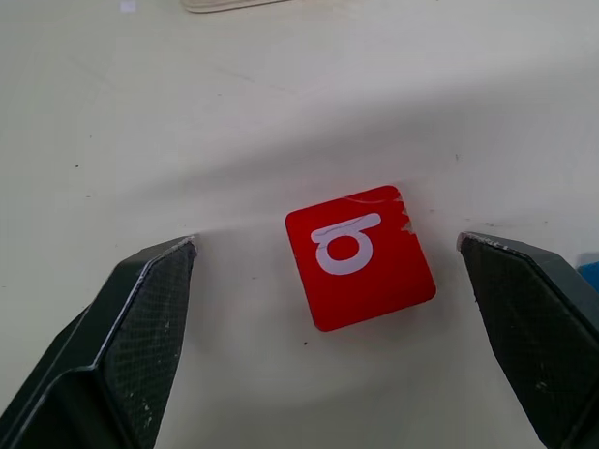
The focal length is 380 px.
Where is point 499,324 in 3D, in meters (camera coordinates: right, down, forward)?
(0.042, 0.021, 0.081)

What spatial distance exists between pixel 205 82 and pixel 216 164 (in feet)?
0.092

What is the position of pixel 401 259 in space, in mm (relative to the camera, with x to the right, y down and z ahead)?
(24, 8, 92)

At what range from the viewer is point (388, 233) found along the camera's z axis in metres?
0.094

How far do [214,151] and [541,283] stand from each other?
0.280 ft

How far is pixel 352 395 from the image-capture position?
8.9 centimetres

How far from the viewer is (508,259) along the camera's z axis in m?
0.078

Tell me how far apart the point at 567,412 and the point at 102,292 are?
8.1 centimetres

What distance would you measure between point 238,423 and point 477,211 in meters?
0.080

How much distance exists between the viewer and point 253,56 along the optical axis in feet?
0.382

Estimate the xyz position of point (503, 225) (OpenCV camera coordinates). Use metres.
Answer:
(0.054, 0.000, 0.101)

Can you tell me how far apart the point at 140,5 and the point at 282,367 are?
0.386ft

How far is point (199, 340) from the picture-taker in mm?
93

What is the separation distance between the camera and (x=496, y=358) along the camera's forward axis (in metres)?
0.081

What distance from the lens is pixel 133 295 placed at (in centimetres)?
6.6

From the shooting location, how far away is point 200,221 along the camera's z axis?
10.3 centimetres

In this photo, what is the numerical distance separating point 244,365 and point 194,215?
4.1 centimetres

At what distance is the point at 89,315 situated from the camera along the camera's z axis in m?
0.062

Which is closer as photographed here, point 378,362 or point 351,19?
point 378,362

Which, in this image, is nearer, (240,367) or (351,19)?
(240,367)
